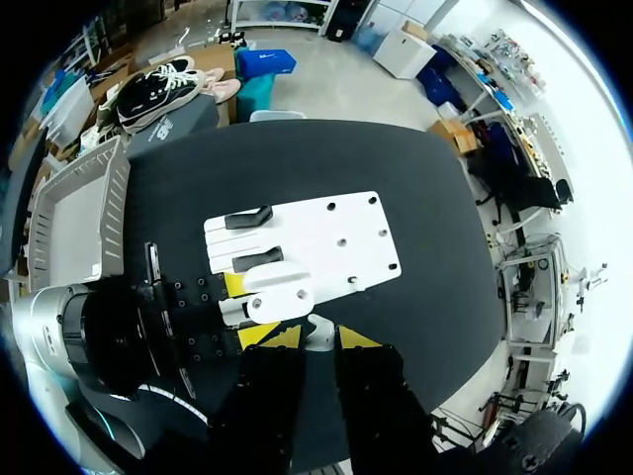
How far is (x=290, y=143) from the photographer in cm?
34.8

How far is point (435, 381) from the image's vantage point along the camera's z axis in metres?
0.34

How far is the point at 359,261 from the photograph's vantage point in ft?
1.08

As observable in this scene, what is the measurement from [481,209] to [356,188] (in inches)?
84.74

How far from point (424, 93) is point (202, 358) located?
3.08 m

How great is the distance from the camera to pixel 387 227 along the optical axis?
0.36 meters

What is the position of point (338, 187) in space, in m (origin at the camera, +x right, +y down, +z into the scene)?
(0.031, -0.107, 0.355)

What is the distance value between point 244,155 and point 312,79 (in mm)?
1726

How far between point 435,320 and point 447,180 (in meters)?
0.35

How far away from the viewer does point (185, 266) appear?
26.4cm

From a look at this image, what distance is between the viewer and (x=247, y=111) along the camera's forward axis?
3.084ft

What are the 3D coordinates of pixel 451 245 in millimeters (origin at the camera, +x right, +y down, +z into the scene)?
(298, -6, 411)

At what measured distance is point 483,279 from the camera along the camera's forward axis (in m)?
0.43

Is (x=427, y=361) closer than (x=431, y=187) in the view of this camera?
Yes

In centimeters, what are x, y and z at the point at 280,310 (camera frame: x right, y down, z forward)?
(-2.9, 4.5, 14.5)

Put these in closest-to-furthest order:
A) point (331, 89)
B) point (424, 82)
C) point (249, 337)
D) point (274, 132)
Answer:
point (249, 337)
point (274, 132)
point (331, 89)
point (424, 82)

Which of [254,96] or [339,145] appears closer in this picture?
[339,145]

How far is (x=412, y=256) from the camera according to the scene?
14.62 inches

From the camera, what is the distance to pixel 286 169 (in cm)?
33.5

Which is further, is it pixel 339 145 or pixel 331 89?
pixel 331 89

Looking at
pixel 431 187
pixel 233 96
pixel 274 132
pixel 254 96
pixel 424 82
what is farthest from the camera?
pixel 424 82

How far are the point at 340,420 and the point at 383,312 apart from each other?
217 millimetres

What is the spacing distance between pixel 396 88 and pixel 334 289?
2.46 meters
